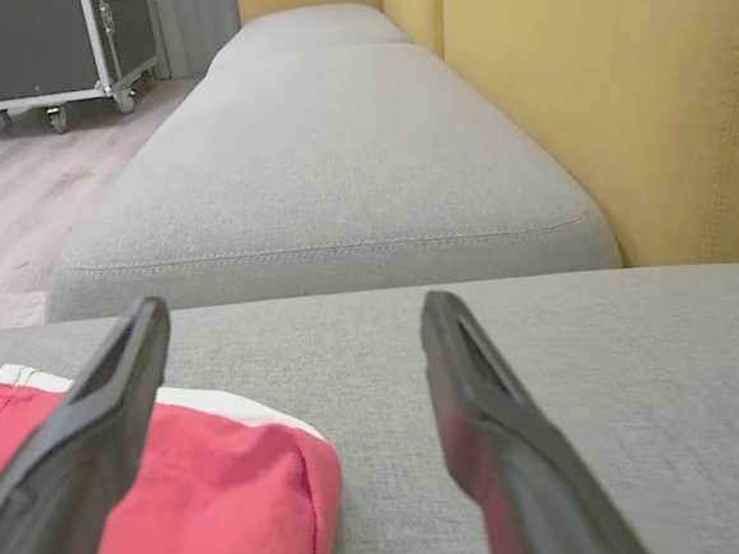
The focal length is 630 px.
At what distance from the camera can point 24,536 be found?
2.40 inches

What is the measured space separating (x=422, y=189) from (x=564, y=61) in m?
0.269

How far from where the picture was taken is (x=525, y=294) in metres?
0.412

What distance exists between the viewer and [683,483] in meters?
0.256

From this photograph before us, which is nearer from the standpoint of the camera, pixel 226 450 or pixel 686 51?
pixel 226 450

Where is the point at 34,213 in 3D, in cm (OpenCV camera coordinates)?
(-93.0, -17.6, 163.5)

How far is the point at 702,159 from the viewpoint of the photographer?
53.9 centimetres

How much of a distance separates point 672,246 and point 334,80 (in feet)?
2.246

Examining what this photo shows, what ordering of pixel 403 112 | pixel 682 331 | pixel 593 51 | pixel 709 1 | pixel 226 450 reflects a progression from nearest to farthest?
pixel 226 450
pixel 682 331
pixel 709 1
pixel 593 51
pixel 403 112

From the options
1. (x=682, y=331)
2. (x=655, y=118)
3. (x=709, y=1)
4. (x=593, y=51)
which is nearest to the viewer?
(x=682, y=331)

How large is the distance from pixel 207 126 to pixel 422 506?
749 millimetres

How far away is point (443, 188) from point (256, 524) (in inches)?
19.31

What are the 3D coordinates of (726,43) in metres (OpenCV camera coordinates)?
(0.265, -0.174, 0.495)

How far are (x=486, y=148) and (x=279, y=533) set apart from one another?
2.006ft

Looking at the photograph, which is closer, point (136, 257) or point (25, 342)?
point (25, 342)

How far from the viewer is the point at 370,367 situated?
1.078 feet

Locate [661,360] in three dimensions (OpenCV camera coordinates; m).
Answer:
(0.144, 0.042, 0.333)

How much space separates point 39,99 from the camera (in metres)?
2.359

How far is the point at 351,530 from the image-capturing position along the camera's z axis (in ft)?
0.767

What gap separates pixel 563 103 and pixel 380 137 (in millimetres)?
214

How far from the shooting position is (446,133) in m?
0.783

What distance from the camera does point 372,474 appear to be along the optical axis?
0.258 meters
